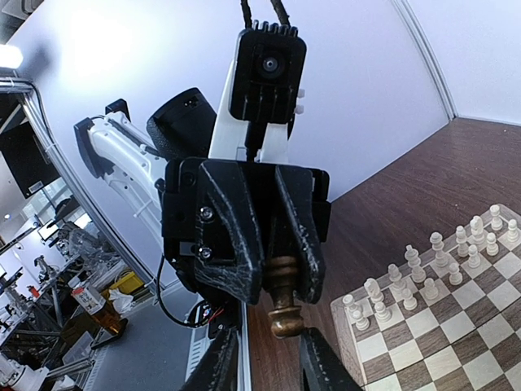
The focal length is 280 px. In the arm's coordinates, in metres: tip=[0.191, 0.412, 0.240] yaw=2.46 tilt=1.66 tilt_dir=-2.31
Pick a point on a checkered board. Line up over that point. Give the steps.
Checkered board: at (458, 341)
Where the gripper would land: (268, 340)
Error right in the picture ≈ 0.096 m
Error up in the picture ≈ 0.072 m
Picture right, in the arm's axes = (cos(yaw), sin(yaw)) = (cos(2.46), sin(2.46)) = (-0.777, 0.630)
Picture up, in the arm's axes = (-sin(yaw), cos(yaw)) = (-0.630, -0.777)
Move = error right × picture right + error up × picture up = 0.096 × (-0.777, 0.630) + 0.072 × (-0.630, -0.777) = (-0.120, 0.005) m
New position = tip + move = (0.191, 0.412) + (-0.120, 0.005) = (0.071, 0.417) m
Length of the move = √((-0.120)² + 0.005²) = 0.120 m
Already lined up (within 0.02 m)? 0.120 ≥ 0.02, so no
